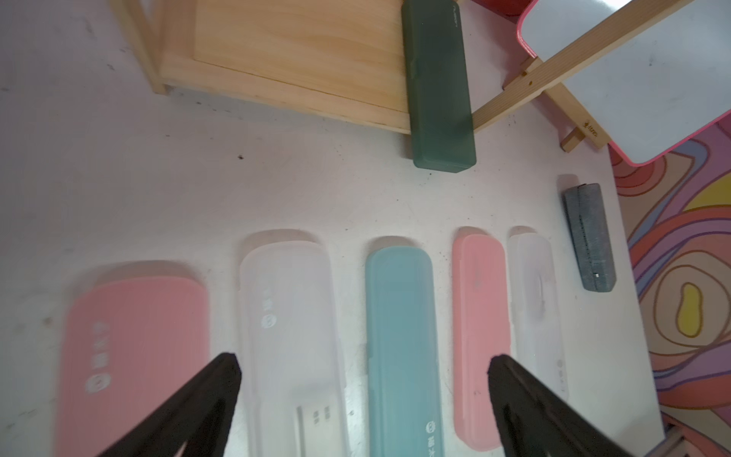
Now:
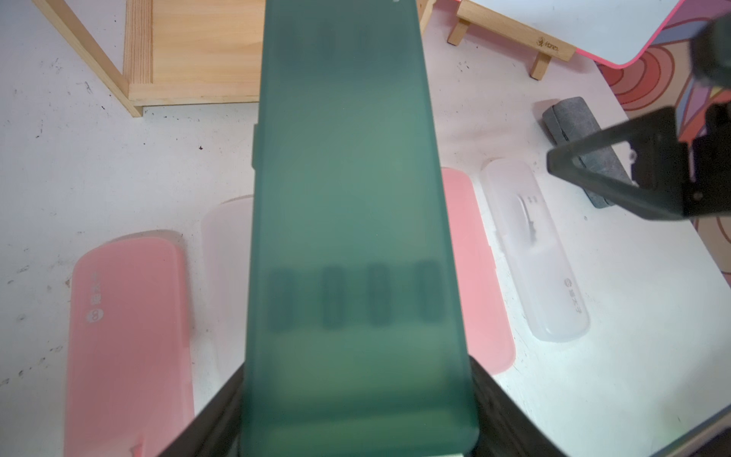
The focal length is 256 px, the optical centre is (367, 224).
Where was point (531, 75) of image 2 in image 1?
[562, 146]
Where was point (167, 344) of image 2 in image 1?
hidden
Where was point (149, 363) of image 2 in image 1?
hidden
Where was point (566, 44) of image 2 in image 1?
[605, 134]
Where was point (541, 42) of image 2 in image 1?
[586, 125]
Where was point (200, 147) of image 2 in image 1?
[240, 156]
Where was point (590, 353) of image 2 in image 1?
hidden
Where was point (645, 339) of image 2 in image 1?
[596, 412]
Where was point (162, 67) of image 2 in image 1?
[207, 38]
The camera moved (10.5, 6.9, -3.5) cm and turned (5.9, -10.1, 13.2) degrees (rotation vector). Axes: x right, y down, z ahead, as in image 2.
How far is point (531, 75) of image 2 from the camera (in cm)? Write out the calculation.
Same point in image 1: (562, 146)
Lens distortion: small, but non-square pixels can throw off triangulation
Estimated depth ≈ 44.0 cm
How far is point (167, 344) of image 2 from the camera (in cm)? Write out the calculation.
Same point in image 1: hidden, so can't triangulate
Estimated depth ≈ 21.0 cm
